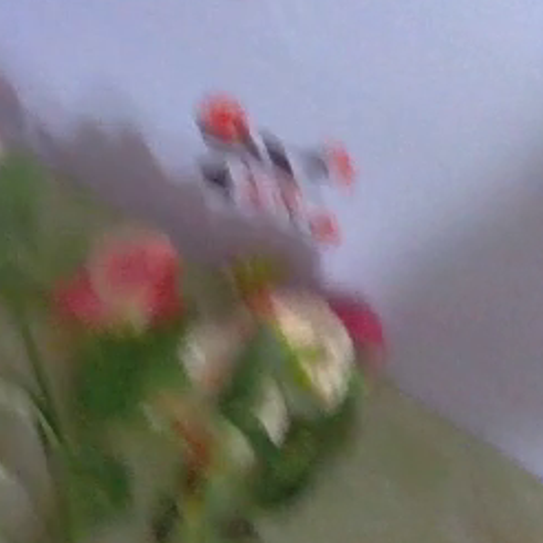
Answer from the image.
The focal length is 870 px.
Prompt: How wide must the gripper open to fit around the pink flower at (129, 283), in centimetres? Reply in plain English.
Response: The real width of the pink flower at (129, 283) is roughly 6.3 centimetres.

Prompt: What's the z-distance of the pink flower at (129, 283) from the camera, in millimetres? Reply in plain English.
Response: The pink flower at (129, 283) lies at roughly 493 millimetres from the camera.

